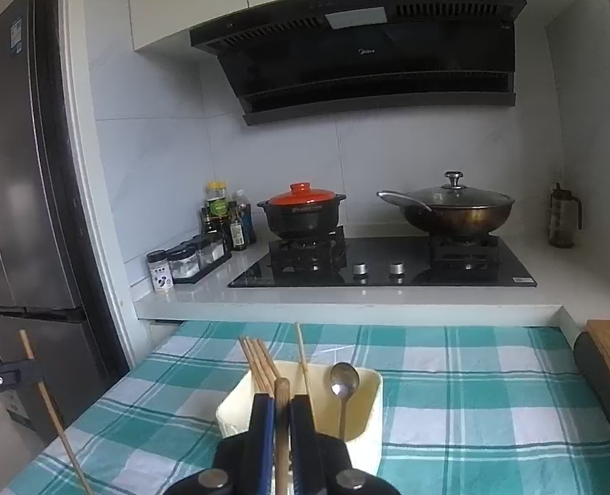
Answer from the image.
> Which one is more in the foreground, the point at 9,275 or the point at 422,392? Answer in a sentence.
The point at 422,392 is the nearer one.
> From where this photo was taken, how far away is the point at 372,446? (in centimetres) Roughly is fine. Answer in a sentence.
The point at 372,446 sits about 34 centimetres away.
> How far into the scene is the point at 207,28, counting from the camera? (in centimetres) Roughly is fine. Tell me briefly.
89 centimetres, roughly.
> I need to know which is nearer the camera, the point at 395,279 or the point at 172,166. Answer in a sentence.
The point at 395,279 is nearer.
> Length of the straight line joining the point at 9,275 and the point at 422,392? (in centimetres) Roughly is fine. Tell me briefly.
Just about 136 centimetres.
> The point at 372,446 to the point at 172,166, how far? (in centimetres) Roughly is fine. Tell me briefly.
Roughly 106 centimetres.
